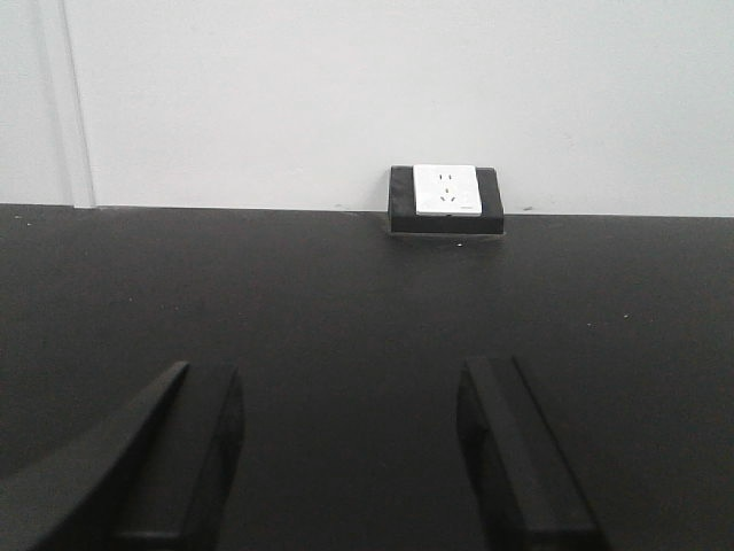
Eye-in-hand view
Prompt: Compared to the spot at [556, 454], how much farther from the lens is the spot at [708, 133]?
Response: Relative to the camera, the spot at [708, 133] is deeper than the spot at [556, 454] by 67.6 centimetres.

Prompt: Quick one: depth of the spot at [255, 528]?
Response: From where the picture was taken, the spot at [255, 528] is about 30.5 centimetres away.

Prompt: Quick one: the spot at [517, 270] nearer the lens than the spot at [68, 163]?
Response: Yes.

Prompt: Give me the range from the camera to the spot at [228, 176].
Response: As far as I can tell, the spot at [228, 176] is 78.5 centimetres from the camera.

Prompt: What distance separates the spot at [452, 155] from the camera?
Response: Relative to the camera, the spot at [452, 155] sits at a depth of 77.6 centimetres.

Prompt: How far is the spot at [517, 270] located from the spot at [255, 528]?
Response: In the real scene, the spot at [517, 270] and the spot at [255, 528] are separated by 42.0 centimetres, point to point.

